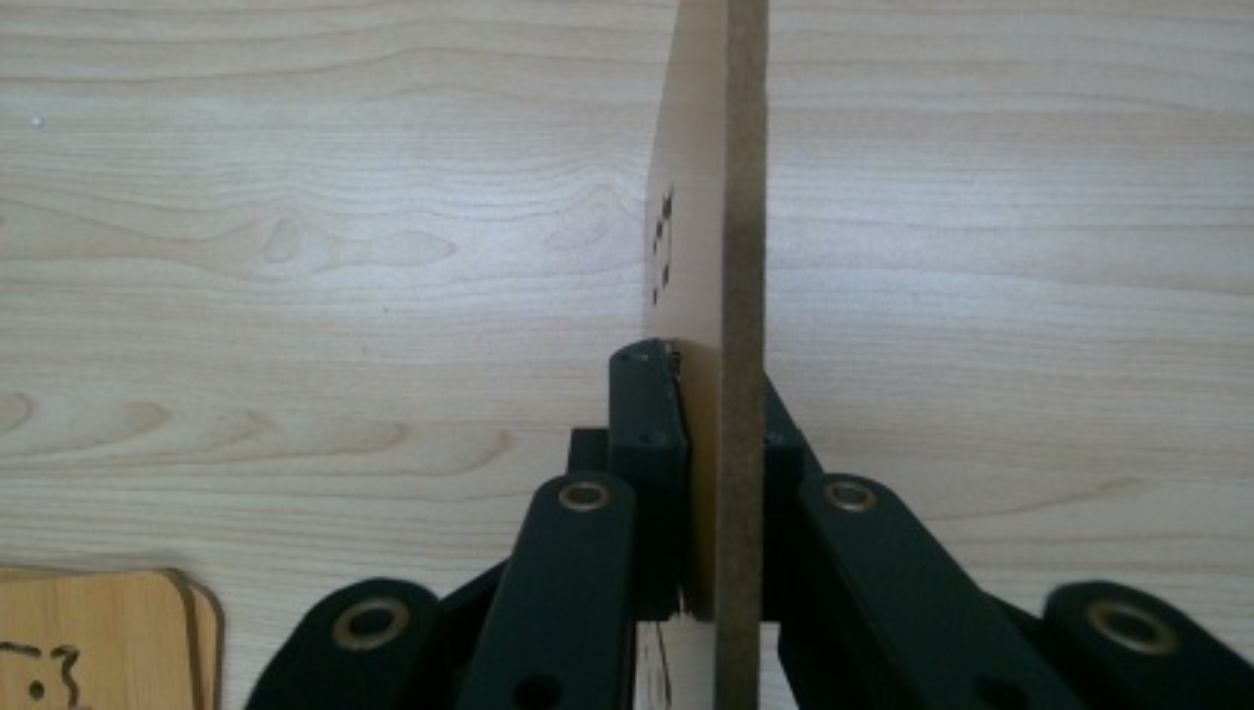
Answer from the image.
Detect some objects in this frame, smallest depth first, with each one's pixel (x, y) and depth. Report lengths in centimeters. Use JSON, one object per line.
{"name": "wooden coaster", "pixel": [93, 640], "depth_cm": 20.4}
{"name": "wooden coaster", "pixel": [208, 613], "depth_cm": 20.4}

